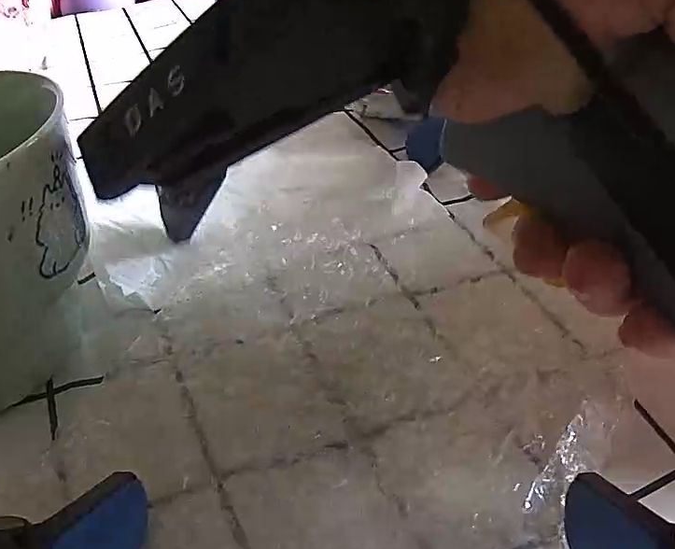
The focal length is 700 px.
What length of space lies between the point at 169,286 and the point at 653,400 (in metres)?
0.16

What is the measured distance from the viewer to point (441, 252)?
0.24 m

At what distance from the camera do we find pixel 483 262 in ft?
0.79

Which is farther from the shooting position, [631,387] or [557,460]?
[631,387]

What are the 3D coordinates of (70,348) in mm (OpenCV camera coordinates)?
(-79, 21, 197)

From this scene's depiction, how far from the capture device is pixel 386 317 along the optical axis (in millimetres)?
217

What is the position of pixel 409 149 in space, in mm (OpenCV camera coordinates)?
(30, -53, 296)

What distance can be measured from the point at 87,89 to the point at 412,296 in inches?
9.83

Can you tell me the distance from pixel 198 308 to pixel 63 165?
70 millimetres

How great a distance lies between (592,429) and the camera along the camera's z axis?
0.18m

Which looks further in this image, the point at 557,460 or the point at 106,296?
the point at 106,296

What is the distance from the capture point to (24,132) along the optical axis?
0.19m

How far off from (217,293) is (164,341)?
26 millimetres

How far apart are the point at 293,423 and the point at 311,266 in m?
0.07

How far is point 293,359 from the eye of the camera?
202 millimetres

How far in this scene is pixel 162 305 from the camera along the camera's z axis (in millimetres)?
220

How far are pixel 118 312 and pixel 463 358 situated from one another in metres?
0.11

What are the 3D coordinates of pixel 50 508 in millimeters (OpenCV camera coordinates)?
(-71, 57, 156)

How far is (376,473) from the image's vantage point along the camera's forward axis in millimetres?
169

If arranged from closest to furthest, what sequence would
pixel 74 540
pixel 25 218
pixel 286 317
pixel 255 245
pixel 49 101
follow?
pixel 74 540 → pixel 25 218 → pixel 49 101 → pixel 286 317 → pixel 255 245

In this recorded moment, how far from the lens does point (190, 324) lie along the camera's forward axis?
212 mm

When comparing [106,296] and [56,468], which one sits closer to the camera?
[56,468]

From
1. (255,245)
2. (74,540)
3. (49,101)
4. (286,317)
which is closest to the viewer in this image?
(74,540)
